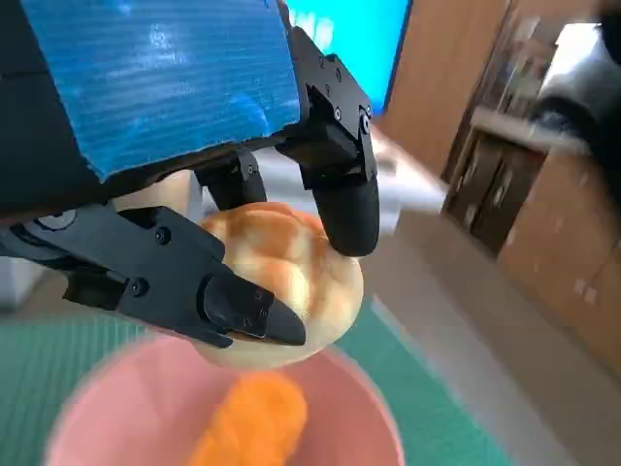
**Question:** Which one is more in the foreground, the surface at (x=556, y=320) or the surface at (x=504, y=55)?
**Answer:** The surface at (x=556, y=320).

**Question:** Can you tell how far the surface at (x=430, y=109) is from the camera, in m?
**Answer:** 2.96 m.

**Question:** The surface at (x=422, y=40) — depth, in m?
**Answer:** 2.80 m.

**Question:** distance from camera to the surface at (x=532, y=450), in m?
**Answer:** 1.26 m.

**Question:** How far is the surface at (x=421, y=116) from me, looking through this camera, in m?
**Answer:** 2.99 m.

